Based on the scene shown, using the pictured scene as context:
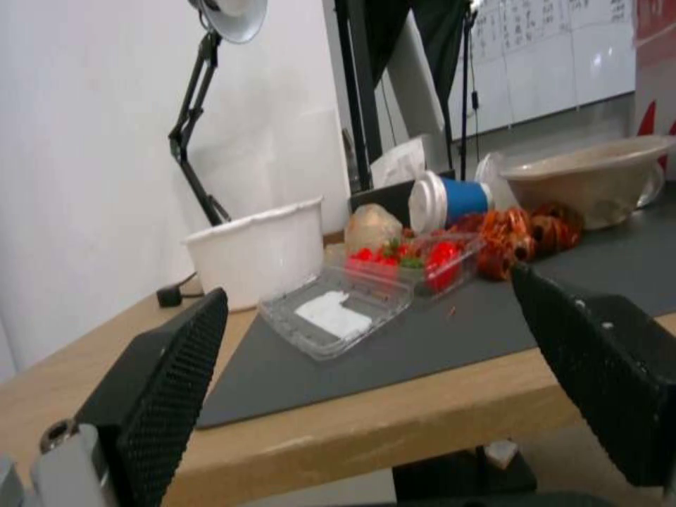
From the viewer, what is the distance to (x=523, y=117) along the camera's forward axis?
250.1 cm

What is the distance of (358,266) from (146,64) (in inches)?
27.95

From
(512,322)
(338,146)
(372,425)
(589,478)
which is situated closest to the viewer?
(372,425)

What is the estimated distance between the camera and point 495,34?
2421mm

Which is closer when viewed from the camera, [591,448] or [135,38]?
[135,38]

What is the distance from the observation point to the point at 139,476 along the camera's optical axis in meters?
0.071

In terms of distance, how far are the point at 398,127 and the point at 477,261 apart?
2534 mm

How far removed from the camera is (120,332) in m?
0.540

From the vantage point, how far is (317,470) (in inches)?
7.69

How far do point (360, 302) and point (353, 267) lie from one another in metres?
0.057

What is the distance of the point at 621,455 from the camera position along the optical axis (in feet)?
0.247

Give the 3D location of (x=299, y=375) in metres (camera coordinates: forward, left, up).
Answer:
(0.265, 0.032, -0.067)

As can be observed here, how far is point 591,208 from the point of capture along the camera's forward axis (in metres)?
0.388

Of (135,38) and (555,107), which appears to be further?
(555,107)

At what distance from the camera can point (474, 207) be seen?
0.534 metres

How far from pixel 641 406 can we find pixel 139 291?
3.224 ft

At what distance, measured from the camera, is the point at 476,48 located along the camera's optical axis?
2442 mm

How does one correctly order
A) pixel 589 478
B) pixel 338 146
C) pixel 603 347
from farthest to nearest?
pixel 589 478 → pixel 338 146 → pixel 603 347

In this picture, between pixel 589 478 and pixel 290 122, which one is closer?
pixel 290 122

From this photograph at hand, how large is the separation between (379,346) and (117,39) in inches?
34.04

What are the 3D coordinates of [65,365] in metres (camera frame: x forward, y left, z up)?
(0.453, 0.370, -0.106)

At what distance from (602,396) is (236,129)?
82.8 centimetres

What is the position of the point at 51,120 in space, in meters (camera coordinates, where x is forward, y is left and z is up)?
(0.801, 0.692, 0.250)
